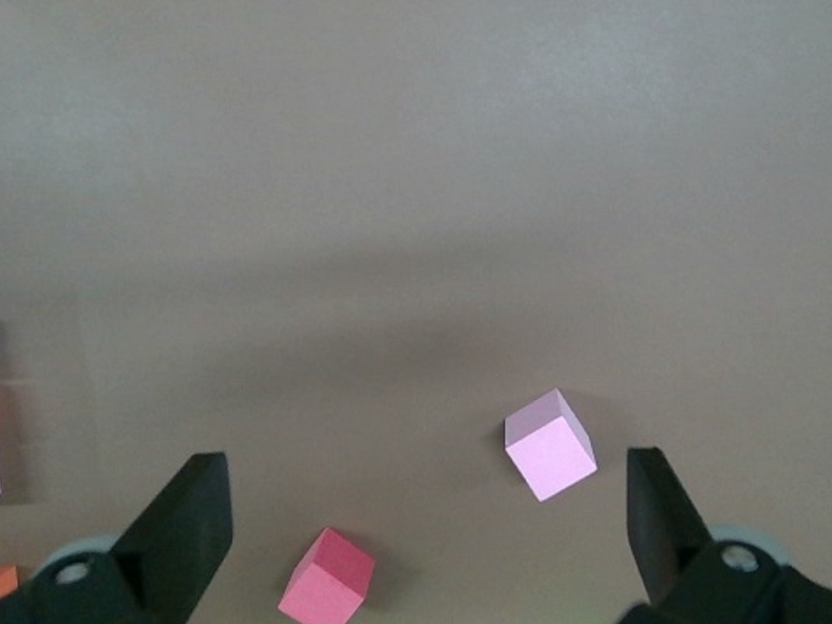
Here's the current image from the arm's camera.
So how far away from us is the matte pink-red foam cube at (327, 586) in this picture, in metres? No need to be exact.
0.62
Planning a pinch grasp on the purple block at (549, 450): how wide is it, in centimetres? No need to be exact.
7
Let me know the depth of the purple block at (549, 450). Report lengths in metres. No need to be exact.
0.59
